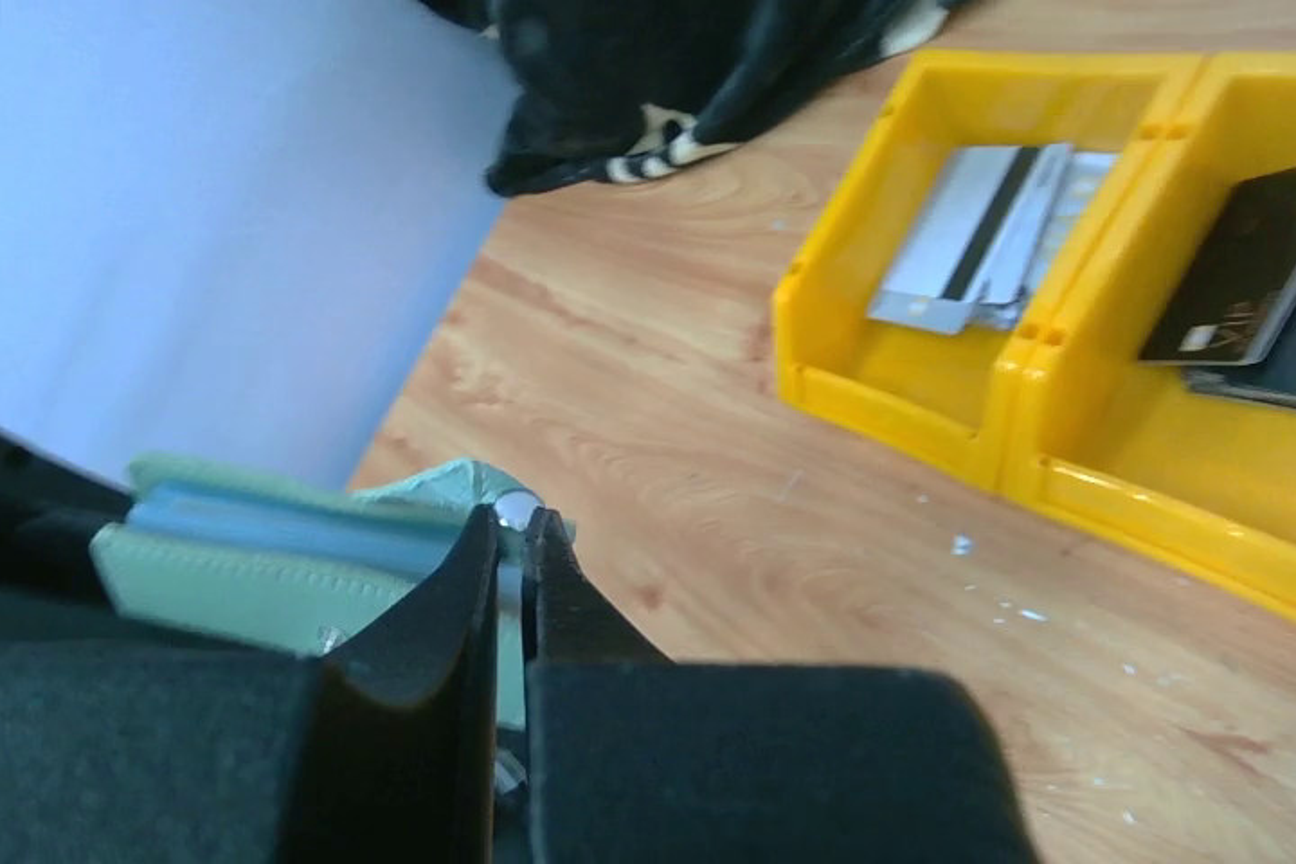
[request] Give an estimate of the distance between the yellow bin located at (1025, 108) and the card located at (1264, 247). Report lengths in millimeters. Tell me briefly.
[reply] My estimate is 115 millimetres.
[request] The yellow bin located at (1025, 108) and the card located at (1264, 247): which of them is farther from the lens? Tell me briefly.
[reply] The more distant is the yellow bin.
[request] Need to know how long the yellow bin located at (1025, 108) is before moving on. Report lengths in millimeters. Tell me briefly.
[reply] I'd put the yellow bin located at (1025, 108) at 183 millimetres.
